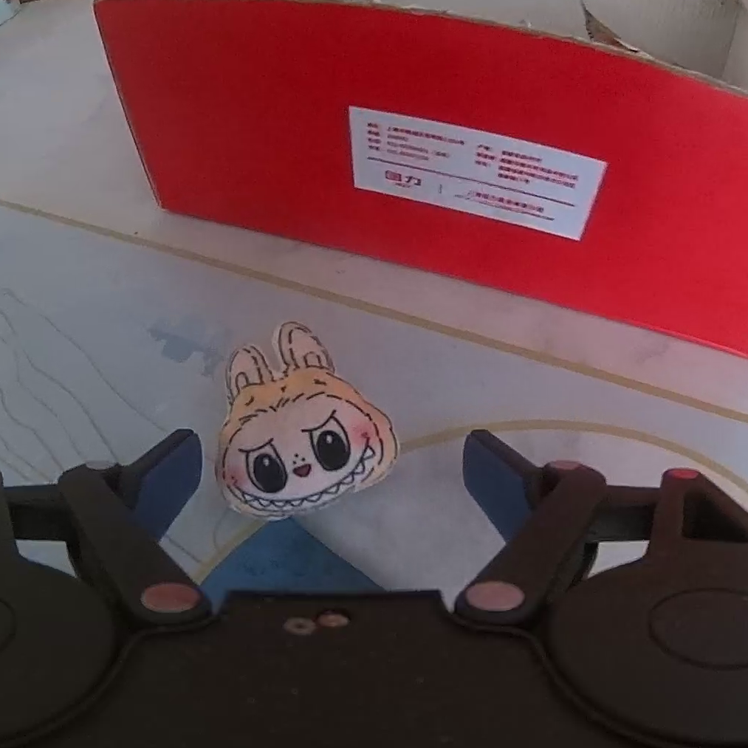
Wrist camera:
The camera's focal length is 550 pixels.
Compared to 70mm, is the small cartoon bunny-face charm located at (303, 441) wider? no
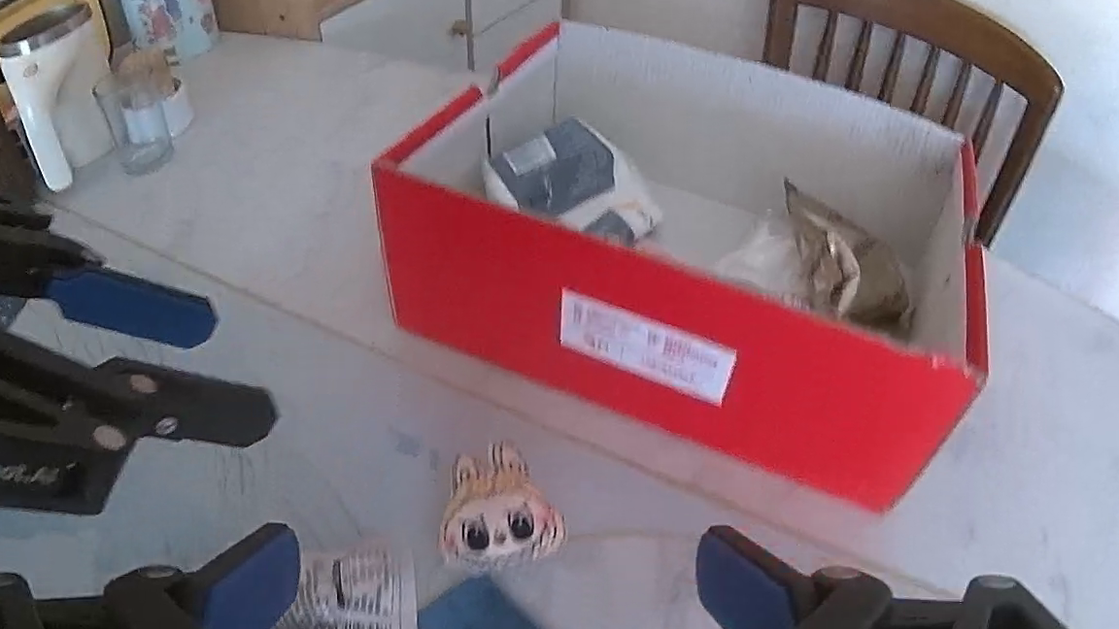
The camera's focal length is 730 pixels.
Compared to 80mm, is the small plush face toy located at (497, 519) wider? no
